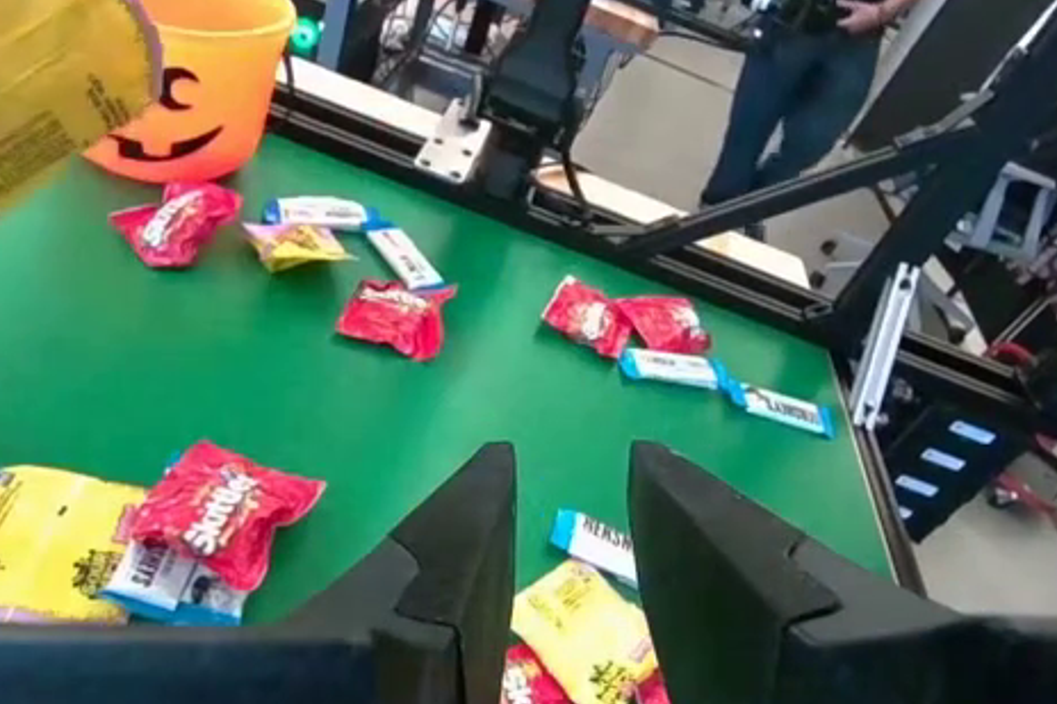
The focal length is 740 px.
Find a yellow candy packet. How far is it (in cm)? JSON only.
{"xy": [292, 244], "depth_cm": 53.4}
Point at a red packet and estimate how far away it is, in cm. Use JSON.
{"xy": [167, 228], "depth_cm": 50.1}
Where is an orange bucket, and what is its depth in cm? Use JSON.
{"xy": [222, 14], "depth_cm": 60.0}
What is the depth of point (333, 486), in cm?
41.4
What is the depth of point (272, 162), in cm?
64.8
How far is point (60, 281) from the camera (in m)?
0.460
